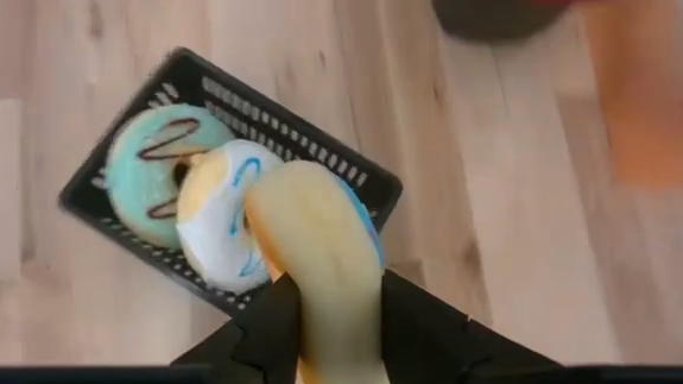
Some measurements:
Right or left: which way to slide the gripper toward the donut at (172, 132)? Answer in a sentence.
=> The lateral correction needed for the donut at (172, 132) is to the left.
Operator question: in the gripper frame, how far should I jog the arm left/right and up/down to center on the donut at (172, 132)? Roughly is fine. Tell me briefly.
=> Shift 3 inches left and 1 inch up.
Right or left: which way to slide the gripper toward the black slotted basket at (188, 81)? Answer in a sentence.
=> The lateral correction needed for the black slotted basket at (188, 81) is to the left.
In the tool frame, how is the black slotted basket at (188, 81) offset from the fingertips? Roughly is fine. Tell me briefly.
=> It's 3 inches left, 2 inches up and 6 inches forward.
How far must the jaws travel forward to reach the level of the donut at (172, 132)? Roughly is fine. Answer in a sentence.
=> The forward offset of the donut at (172, 132) from the gripper's fingertips along the tool axis is 5 inches.
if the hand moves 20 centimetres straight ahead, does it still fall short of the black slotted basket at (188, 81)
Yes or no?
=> No
